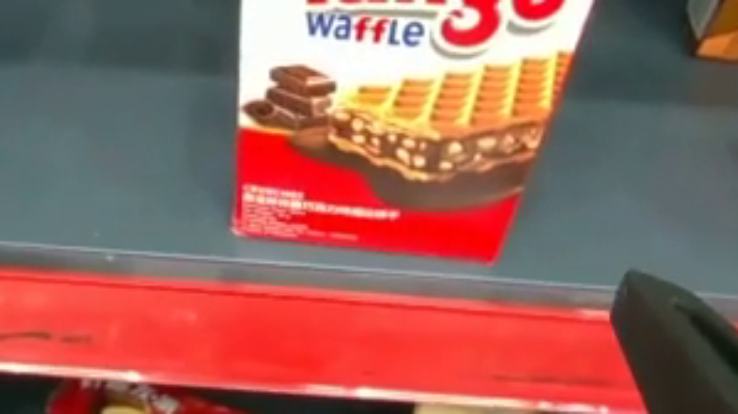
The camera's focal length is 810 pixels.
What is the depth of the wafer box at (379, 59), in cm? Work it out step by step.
Real size ~ 9.9 cm
Edge pixels: (239, 54), (567, 67)
Size in the image = sqrt((567 - 239)**2 + (67 - 54)**2) = 328 px
Distance = focal length * real size / size in the image = 810 * 9.9 / 328 = 24.4 cm
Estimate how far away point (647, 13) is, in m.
0.439
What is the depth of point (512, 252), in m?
0.311
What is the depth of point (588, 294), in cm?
30.3
